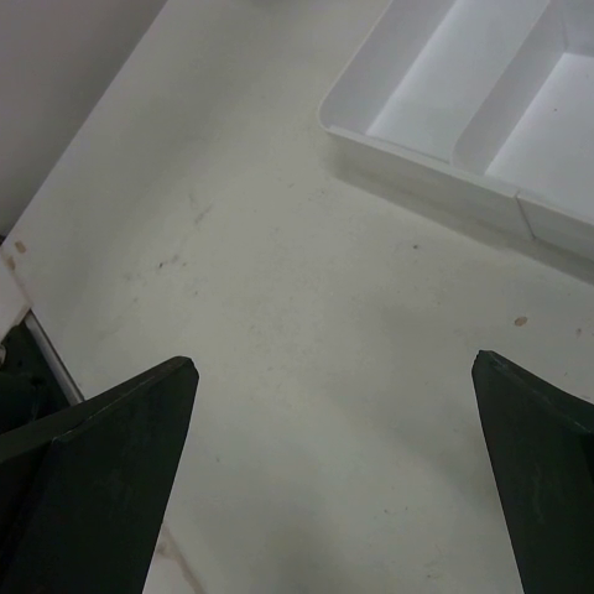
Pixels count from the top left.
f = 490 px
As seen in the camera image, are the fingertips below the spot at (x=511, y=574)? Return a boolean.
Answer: false
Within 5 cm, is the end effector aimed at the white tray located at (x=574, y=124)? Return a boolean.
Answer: false
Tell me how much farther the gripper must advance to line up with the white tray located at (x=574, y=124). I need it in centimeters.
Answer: 13.5
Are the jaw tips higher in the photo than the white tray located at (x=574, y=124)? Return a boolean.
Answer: false
